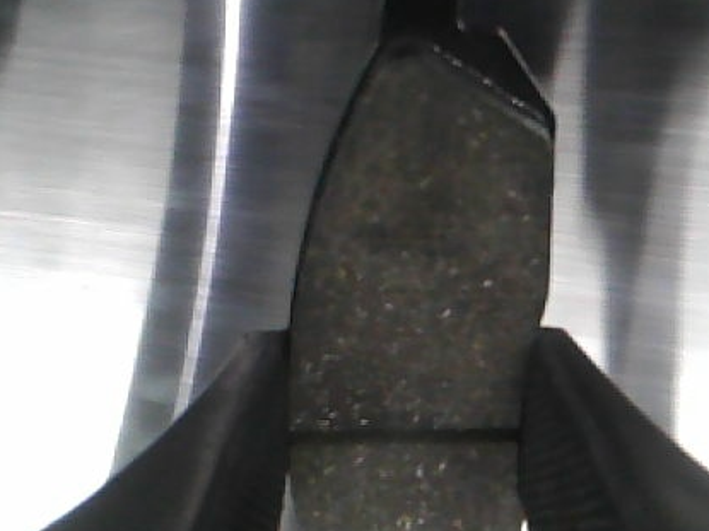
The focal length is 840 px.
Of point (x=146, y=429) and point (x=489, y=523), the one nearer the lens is point (x=489, y=523).
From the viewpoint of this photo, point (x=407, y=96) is 0.107 m away.
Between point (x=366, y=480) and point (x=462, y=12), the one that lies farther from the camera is point (x=462, y=12).
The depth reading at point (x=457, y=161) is 0.109 m.
